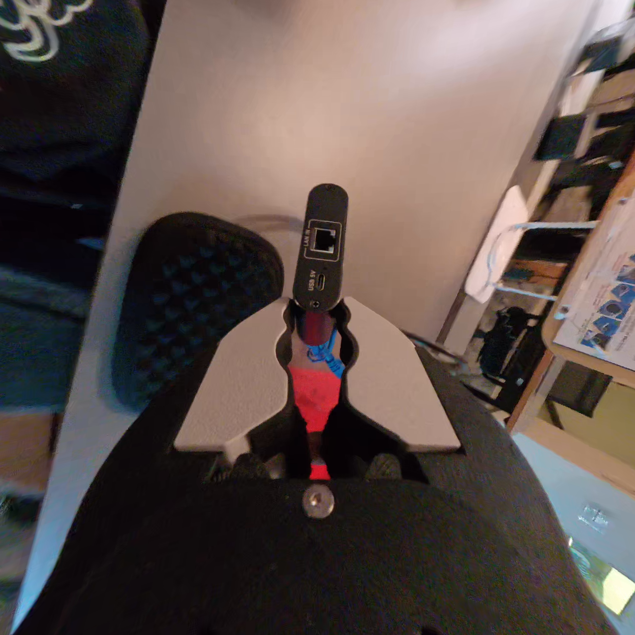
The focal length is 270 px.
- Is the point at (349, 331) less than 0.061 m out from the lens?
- No
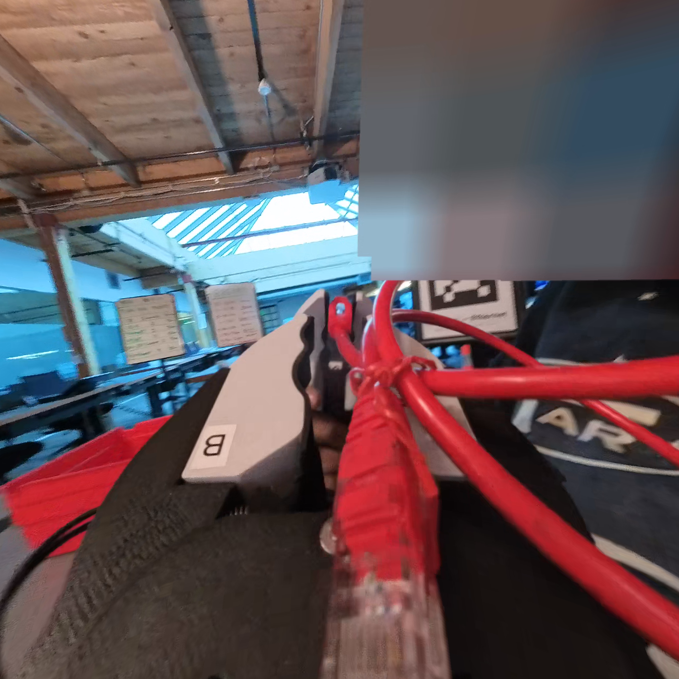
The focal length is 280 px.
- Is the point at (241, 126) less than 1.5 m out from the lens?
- No
